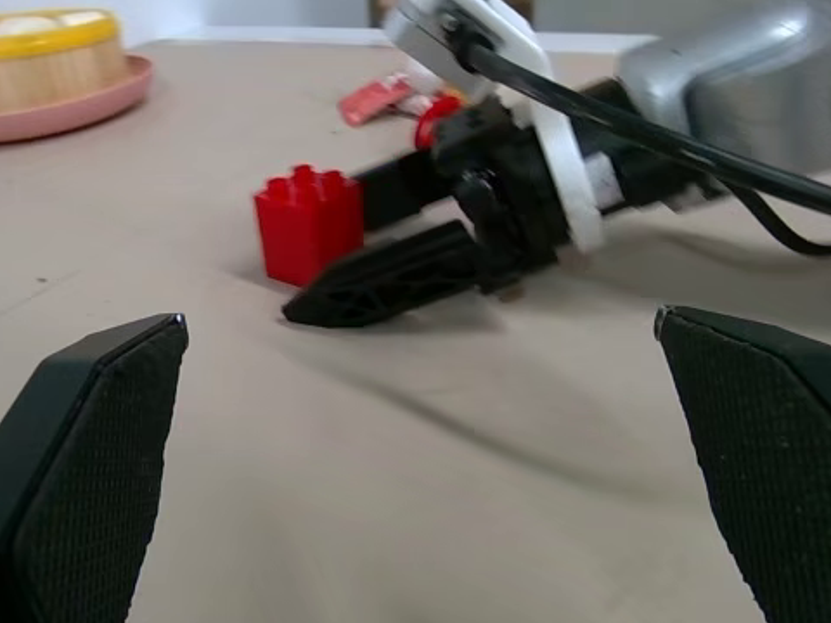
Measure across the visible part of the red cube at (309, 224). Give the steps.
Actual size ≈ 4.1 cm
Edge pixels: (257, 232), (362, 217)
Size in pixels = √((362 - 257)² + (232 - 217)²) = 106 px
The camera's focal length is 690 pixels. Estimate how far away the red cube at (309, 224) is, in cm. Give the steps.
Depth = focal length × actual size / size in pixels = 690 × 4.1 / 106 = 26.7 cm
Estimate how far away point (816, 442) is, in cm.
6.7
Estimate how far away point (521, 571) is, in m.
0.156
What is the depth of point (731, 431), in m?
0.083
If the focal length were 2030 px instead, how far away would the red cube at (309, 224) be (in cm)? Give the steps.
Depth = focal length × actual size / size in pixels = 2030 × 4.1 / 106 = 78.5 cm
